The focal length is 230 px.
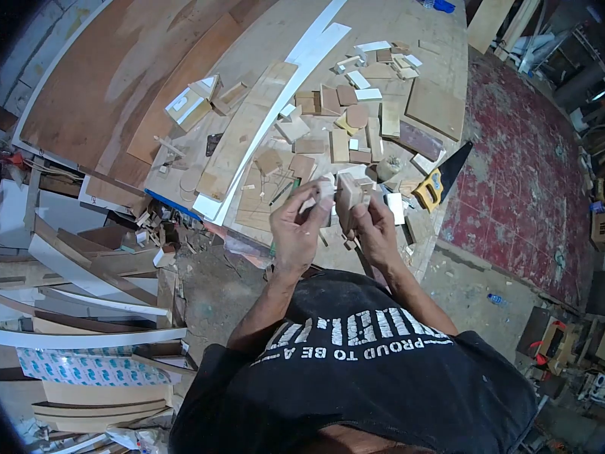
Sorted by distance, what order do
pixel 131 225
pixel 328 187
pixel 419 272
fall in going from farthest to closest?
pixel 131 225 → pixel 419 272 → pixel 328 187

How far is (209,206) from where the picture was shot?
2.447 ft

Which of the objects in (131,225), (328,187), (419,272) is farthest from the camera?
(131,225)

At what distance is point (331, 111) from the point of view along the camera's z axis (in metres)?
0.767

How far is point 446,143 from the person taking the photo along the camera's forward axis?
0.735 meters

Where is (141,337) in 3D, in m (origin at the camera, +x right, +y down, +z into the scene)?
(-1.121, 0.735, 1.175)

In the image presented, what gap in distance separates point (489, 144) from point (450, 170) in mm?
1187

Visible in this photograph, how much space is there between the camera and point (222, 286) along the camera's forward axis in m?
1.486

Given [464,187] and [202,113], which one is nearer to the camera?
[202,113]

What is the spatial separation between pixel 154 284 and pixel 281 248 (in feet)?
5.598

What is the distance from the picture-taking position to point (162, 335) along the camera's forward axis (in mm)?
1309

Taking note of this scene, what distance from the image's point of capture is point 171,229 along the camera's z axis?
150.9cm

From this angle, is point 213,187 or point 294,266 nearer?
point 294,266

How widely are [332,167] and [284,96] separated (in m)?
0.333

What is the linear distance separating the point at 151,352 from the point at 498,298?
2667 millimetres

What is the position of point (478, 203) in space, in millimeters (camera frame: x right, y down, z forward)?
(1247, -184, 1305)

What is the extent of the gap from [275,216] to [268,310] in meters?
0.147

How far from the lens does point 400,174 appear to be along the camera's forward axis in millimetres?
739

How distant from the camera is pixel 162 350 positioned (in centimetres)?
128.7

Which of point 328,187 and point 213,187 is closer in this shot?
point 328,187

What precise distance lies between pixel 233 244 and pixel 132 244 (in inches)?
41.95

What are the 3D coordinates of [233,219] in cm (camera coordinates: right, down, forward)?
(-23.3, -2.6, 76.2)

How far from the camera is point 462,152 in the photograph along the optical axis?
0.740m
